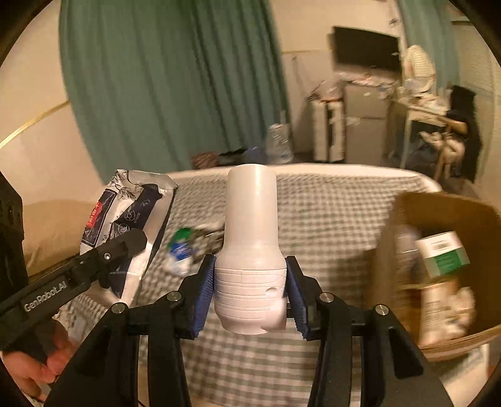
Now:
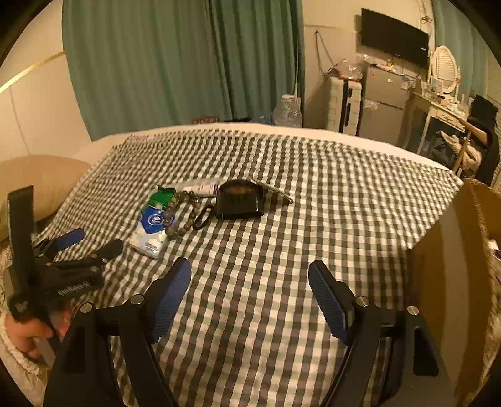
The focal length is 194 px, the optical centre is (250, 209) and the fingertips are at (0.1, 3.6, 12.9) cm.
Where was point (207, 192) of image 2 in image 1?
[217, 227]
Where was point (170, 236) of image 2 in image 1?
[194, 260]
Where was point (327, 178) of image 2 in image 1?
[304, 206]
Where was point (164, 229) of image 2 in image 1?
[189, 256]
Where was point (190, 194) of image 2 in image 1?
[204, 230]
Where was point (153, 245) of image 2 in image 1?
[182, 268]
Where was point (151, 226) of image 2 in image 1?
[179, 255]
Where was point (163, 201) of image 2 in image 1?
[185, 237]
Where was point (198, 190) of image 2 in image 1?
[209, 226]
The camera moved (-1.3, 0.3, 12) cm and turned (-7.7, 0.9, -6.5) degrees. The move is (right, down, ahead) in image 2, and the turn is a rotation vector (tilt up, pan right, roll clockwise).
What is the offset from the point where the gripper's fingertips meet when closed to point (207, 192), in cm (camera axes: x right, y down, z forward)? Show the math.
In image 1: (217, 227)
Lens distortion: small
Corrected for the turn = (217, 227) rotated by (7.7, -0.9, 6.5) degrees = (214, 197)
Shift in x = 214 - 207 = 7 px, too small to triangulate
Depth ~ 32.7 cm
Right of the camera = (x - centre x) * depth / focal length = (207 - 250) * 32.7 / 194 = -7.2 cm
Down from the camera = (y - centre y) * depth / focal length = (192 - 209) * 32.7 / 194 = -2.9 cm
From the fingertips = (right, down, depth) - fingertips = (-7.2, -2.9, 32.7) - (0.1, 3.6, 12.9) = (-7.3, -6.5, 19.8) cm
Is that point where the fingertips would close? no
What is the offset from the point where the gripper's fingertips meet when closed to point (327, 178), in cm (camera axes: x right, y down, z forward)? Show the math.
In image 1: (304, 206)
Lens distortion: too large to triangulate
Depth ~ 32.9 cm
Right of the camera ~ 14.1 cm
Down from the camera ~ -5.8 cm
From the fingertips = (right, down, depth) - fingertips = (14.1, -5.8, 32.9) - (0.1, 3.6, 12.9) = (14.0, -9.4, 20.0) cm
Is that point where the fingertips would close? no
